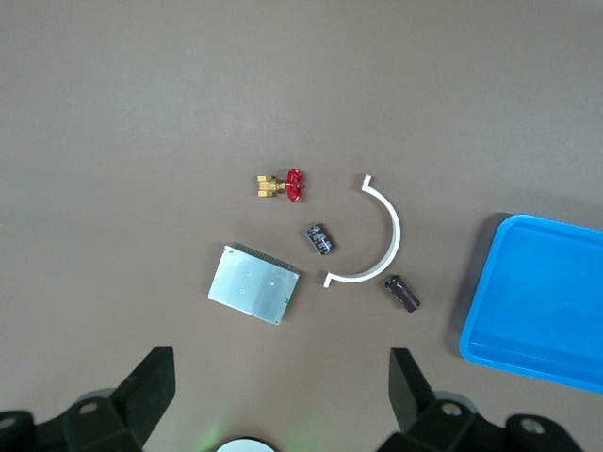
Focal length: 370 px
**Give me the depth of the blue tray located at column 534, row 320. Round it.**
~62 centimetres

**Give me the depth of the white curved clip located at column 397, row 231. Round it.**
~59 centimetres

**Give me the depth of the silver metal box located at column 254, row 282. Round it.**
~60 centimetres

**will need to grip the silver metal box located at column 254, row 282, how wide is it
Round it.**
~13 centimetres

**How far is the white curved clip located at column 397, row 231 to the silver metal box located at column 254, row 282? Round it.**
~25 centimetres

